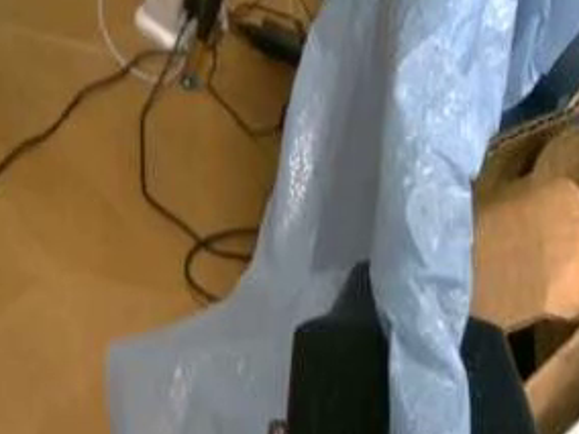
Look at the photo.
- more distant of the spot at pixel (x=94, y=263) / the spot at pixel (x=176, y=37): the spot at pixel (x=176, y=37)
- est. distance the spot at pixel (x=176, y=37) to the spot at pixel (x=80, y=102): 22 centimetres
- the spot at pixel (x=206, y=188) camera distance: 119 centimetres
- real distance the spot at pixel (x=1, y=327) to the spot at pixel (x=129, y=90): 43 centimetres
- Euclidean the spot at pixel (x=94, y=263)–the spot at pixel (x=84, y=408): 19 centimetres
- the spot at pixel (x=1, y=327) depth value: 96 centimetres
